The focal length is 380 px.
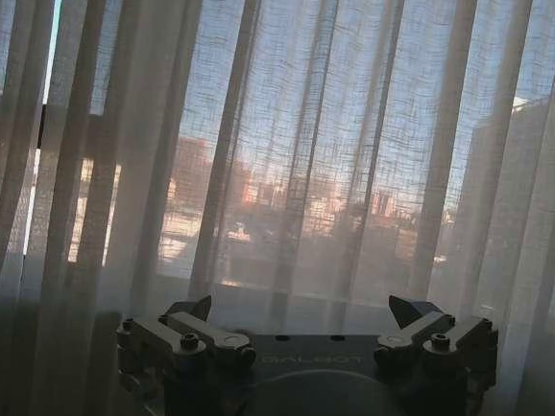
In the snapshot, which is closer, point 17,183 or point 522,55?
point 17,183

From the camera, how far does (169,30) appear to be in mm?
1027

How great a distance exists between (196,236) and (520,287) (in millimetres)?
1012

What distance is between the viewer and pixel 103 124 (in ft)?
3.271

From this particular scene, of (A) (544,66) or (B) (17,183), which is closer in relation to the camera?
(B) (17,183)

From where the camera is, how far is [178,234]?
3.423 ft

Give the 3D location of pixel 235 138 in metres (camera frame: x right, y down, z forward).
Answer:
(-0.117, -0.197, 1.067)

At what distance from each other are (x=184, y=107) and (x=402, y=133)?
65.6cm

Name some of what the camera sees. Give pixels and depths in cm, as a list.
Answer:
- curtains (316, 127): 110.8 cm

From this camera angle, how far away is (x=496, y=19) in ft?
3.887

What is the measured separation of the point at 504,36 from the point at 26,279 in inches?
62.43

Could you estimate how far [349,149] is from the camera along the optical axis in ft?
3.667

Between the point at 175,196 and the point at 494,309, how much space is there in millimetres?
1021

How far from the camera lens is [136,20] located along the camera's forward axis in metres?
1.001

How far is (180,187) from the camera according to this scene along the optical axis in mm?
1041

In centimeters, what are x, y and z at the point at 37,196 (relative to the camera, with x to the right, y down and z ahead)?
(-62.6, -3.1, 98.0)

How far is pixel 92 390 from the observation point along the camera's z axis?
39.90 inches
